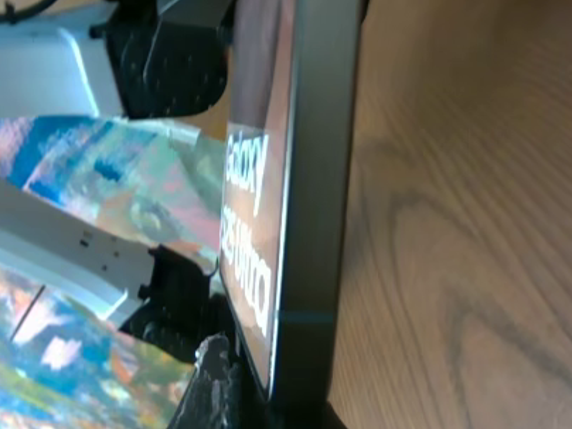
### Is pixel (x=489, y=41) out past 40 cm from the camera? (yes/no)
No.

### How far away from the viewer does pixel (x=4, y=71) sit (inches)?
9.2 in, roughly.

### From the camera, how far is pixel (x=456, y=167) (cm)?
Estimated at 30.7 cm.

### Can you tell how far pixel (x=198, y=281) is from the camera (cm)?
Looks like 44.1 cm.

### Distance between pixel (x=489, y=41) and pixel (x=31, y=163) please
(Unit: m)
Approximately 0.943 m.

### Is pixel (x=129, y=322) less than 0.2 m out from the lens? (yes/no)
No.

